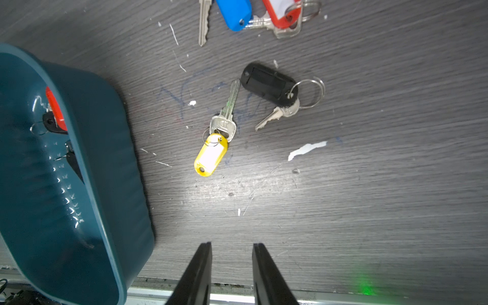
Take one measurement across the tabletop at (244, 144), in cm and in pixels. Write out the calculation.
True size ≈ 25.6 cm
Edges: (244, 30), (244, 284)
Size in the image = 284 - 30 = 254 px
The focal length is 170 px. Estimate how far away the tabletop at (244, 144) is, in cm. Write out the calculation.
Depth = focal length * true size / size in the image = 170 * 25.6 / 254 = 17.1 cm
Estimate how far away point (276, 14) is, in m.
0.125
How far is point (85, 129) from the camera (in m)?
0.134
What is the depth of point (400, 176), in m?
0.137
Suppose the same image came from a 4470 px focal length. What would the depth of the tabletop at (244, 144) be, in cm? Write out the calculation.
Depth = focal length * true size / size in the image = 4470 * 25.6 / 254 = 450.5 cm
